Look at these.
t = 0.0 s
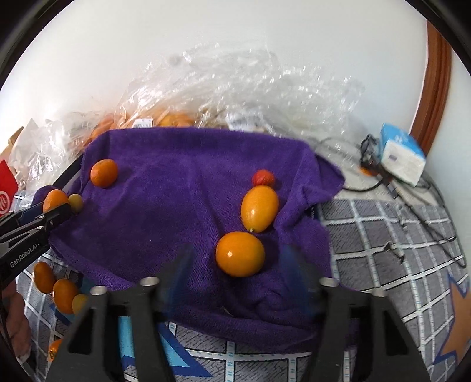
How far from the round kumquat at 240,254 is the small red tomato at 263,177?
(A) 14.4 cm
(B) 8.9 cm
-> B
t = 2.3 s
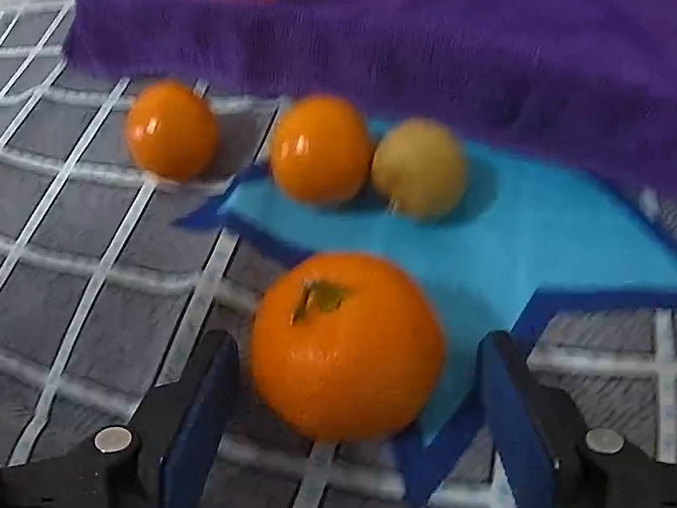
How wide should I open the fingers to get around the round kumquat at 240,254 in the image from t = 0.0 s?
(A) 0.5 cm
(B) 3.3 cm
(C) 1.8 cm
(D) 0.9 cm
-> B
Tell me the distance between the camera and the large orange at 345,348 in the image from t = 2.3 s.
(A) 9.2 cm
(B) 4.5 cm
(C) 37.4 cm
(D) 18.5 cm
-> A
